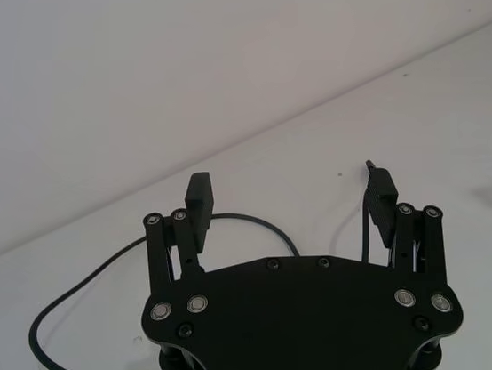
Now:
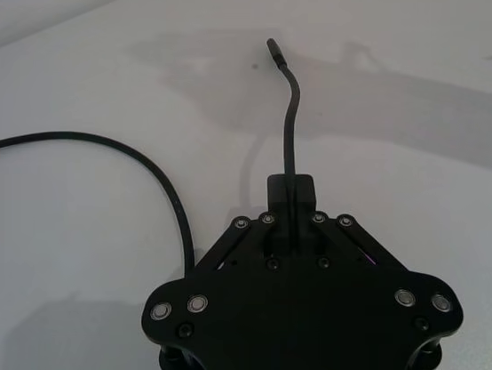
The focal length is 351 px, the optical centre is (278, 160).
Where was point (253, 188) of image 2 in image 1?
[335, 248]
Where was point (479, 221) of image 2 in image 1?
[488, 269]
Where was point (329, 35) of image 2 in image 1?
[385, 155]
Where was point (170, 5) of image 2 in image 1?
[281, 144]
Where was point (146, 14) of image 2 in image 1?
[267, 150]
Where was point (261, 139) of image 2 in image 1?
[340, 221]
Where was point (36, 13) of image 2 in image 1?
[203, 154]
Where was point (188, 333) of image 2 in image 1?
on the gripper
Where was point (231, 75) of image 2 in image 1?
[321, 184]
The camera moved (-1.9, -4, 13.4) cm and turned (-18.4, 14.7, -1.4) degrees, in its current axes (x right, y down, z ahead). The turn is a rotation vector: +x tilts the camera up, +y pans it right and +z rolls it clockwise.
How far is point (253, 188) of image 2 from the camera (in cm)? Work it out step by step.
In image 1: (335, 248)
Lens distortion: small
With the camera's turn undone = (335, 248) rotated by (18.4, -14.7, 1.4) degrees = (243, 133)
Parallax in y = 133 - 188 = -55 px
Pixels from centre = 133 - 160 = -27 px
Depth = (focal length * move down - pixels from centre * move ahead) / parallax = (351 * (-4) - (-27) * 13.4) / (-55) = (-1404 - (-361.8)) / (-55) = -1042.2 / (-55) = 18.9 cm
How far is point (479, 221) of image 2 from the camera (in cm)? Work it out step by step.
In image 1: (488, 269)
Lens distortion: small
With the camera's turn undone = (488, 269) rotated by (18.4, -14.7, 1.4) degrees = (372, 151)
Parallax in x = 372 - 479 = -107 px
Pixels from centre = 372 - 278 = 94 px
Depth = (focal length * move right - pixels from centre * move ahead) / parallax = (351 * (-1.9) - 94 * 13.4) / (-107) = (-666.9 - 1259.6) / (-107) = -1926.5 / (-107) = 18.0 cm
